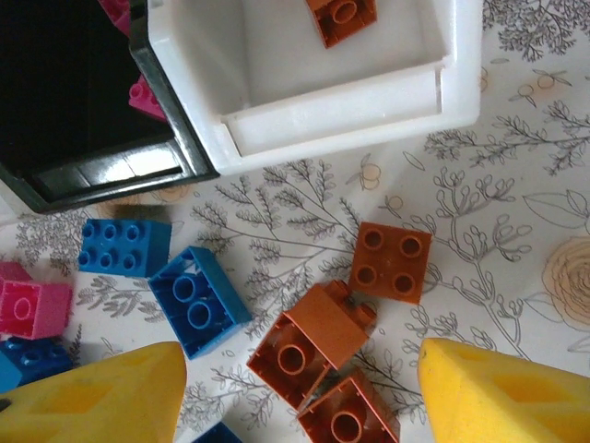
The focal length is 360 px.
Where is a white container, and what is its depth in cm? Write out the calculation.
Position in the image: (351, 92)
Edges: (172, 87), (478, 87)
Size in pixels = 478 - 172 = 306 px
Real size ≈ 12.4 cm
Distance = focal length * real size / size in pixels = 360 * 12.4 / 306 = 14.6 cm
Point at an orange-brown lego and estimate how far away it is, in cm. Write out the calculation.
Position in the image: (390, 260)
Edges: (354, 255), (425, 269)
Size in pixels = sqrt((425 - 354)^2 + (269 - 255)^2) = 72 px
Real size ≈ 3.1 cm
Distance = focal length * real size / size in pixels = 360 * 3.1 / 72 = 15.5 cm
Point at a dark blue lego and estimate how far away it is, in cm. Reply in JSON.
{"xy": [28, 360], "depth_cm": 20.2}
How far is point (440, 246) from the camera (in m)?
0.17
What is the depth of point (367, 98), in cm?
14.9
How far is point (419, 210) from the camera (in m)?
0.18
